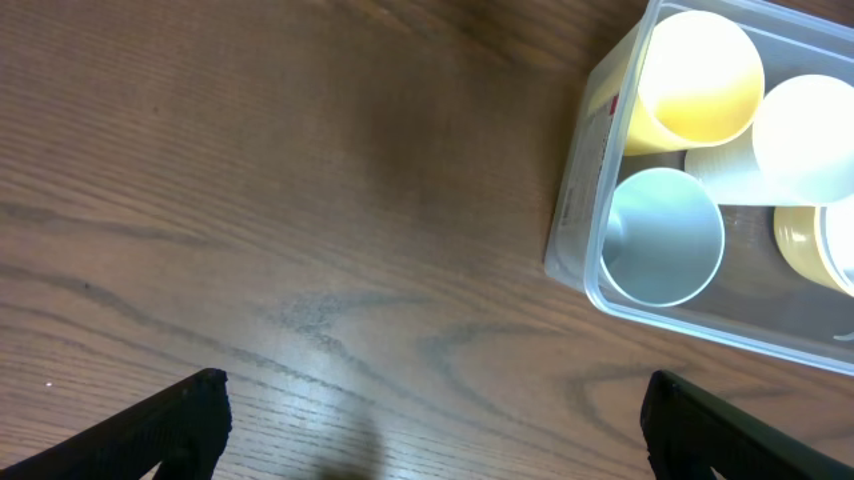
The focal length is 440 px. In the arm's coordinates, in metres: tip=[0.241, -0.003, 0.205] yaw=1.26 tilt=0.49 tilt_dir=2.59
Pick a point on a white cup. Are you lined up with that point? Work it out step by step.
White cup: pixel (783, 166)
Spot straight below the gripper: (391, 292)
Gap right in the image ≈ 0.222 m
Gap up in the image ≈ 0.081 m
Image right, in the arm's axes = (cos(yaw), sin(yaw)) = (cos(1.26), sin(1.26)) = (0.306, 0.952)
Image up, in the arm's axes = (-sin(yaw), cos(yaw)) = (-0.952, 0.306)
Move = gap right × image right + gap up × image up = 0.222 × (0.306, 0.952) + 0.081 × (-0.952, 0.306) = (-0.009, 0.236) m
Goal = tip + move = (0.241, -0.003) + (-0.009, 0.236) = (0.232, 0.233) m
Length of the move = √((-0.009)² + 0.236²) = 0.236 m
Lined up (within 0.02 m)? 0.236 ≥ 0.02, so no
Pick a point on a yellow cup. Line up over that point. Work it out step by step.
Yellow cup: pixel (701, 87)
Spot straight below the gripper: (391, 292)
Gap right in the image ≈ 0.186 m
Gap up in the image ≈ 0.132 m
Image right, in the arm's axes = (cos(yaw), sin(yaw)) = (cos(1.26), sin(1.26)) = (0.306, 0.952)
Image up, in the arm's axes = (-sin(yaw), cos(yaw)) = (-0.952, 0.306)
Move = gap right × image right + gap up × image up = 0.186 × (0.306, 0.952) + 0.132 × (-0.952, 0.306) = (-0.069, 0.217) m
Goal = tip + move = (0.241, -0.003) + (-0.069, 0.217) = (0.172, 0.214) m
Length of the move = √((-0.069)² + 0.217²) = 0.228 m
Lined up already (within 0.02 m)? 0.228 ≥ 0.02, so no
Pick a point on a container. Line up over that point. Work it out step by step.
Container: pixel (763, 312)
Spot straight below the gripper: (391, 292)
Gap right in the image ≈ 0.292 m
Gap up in the image ≈ -0.017 m
Image right, in the arm's axes = (cos(yaw), sin(yaw)) = (cos(1.26), sin(1.26)) = (0.306, 0.952)
Image up, in the arm's axes = (-sin(yaw), cos(yaw)) = (-0.952, 0.306)
Move = gap right × image right + gap up × image up = 0.292 × (0.306, 0.952) + (-0.017) × (-0.952, 0.306) = (0.106, 0.273) m
Goal = tip + move = (0.241, -0.003) + (0.106, 0.273) = (0.347, 0.270) m
Length of the move = √(0.106² + 0.273²) = 0.293 m
Lined up already (within 0.02 m)? 0.293 ≥ 0.02, so no
